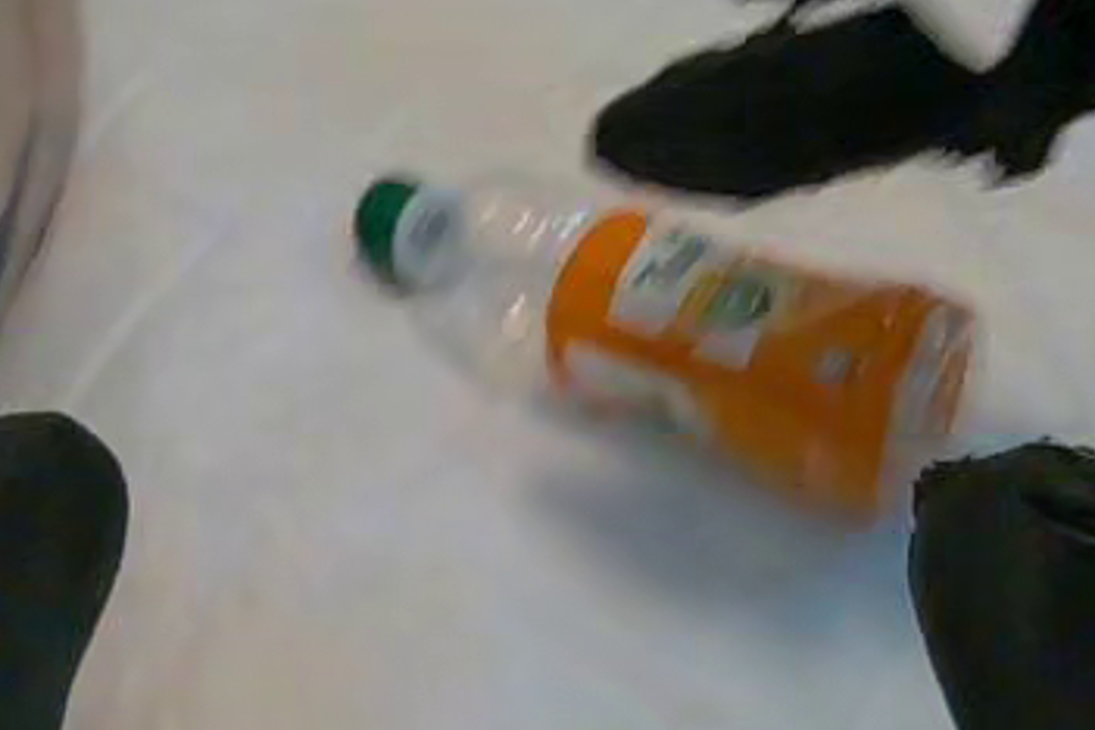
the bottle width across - 5.4 cm.
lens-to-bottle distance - 30.2 cm.
